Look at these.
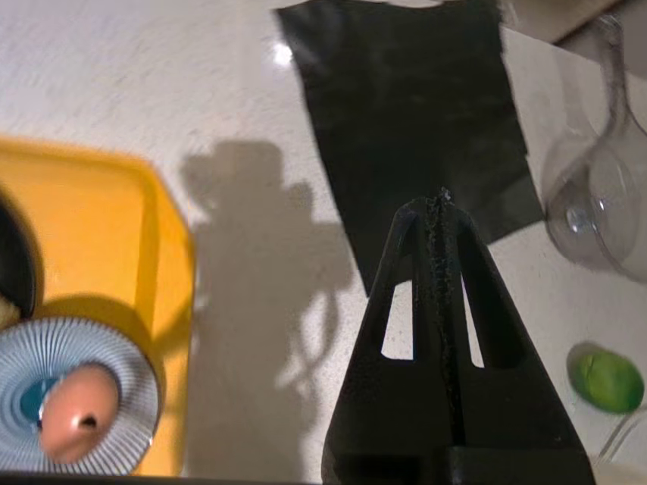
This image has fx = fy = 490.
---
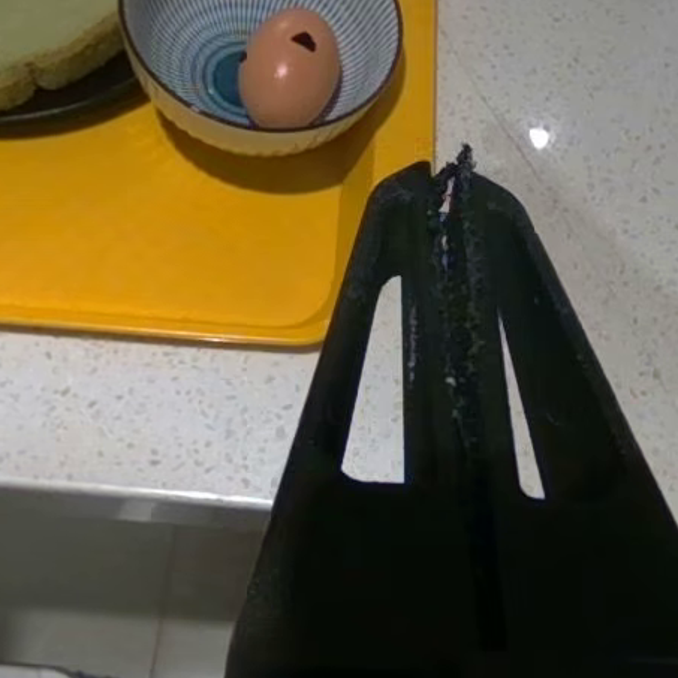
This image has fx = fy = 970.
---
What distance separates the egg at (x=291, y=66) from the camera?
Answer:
Roughly 36.3 centimeters.
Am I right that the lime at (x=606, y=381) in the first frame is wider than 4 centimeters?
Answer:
Yes.
